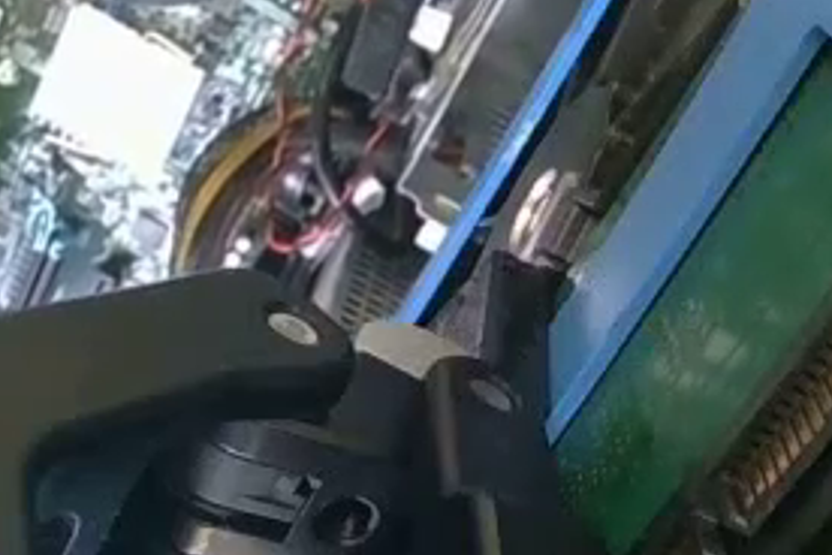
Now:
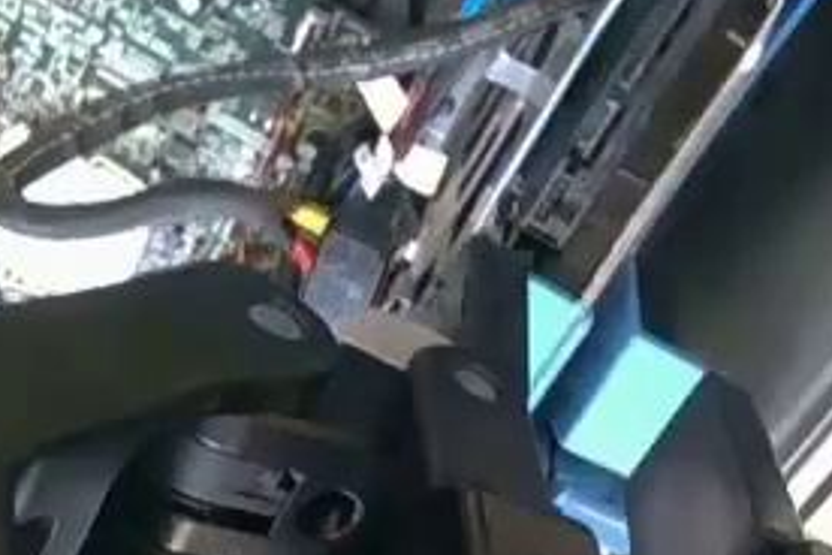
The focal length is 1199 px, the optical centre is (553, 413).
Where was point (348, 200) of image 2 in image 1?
[362, 60]
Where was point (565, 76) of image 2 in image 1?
out of view
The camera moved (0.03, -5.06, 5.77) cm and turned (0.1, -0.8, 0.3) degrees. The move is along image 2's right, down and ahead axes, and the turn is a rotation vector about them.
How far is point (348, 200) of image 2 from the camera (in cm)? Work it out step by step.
In image 1: (362, 60)
Lens distortion: small
Without the rotation = (362, 60) rotated by (-0.1, 0.8, -0.3) degrees = (377, 64)
Disparity in y = 64 - 200 = -136 px
Pixels from centre = 64 - 413 = -349 px
Depth = (focal length · move down - pixels from centre · move ahead) / disparity = (1199 · (-5.06) - (-349) · 5.77) / (-136) = (-6066.94 - (-2013.73)) / (-136) = -4053.21 / (-136) = 29.8 cm
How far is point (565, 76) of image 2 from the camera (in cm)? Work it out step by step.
In image 1: out of view, so can't triangulate
Depth by eye ≈ 19.6 cm
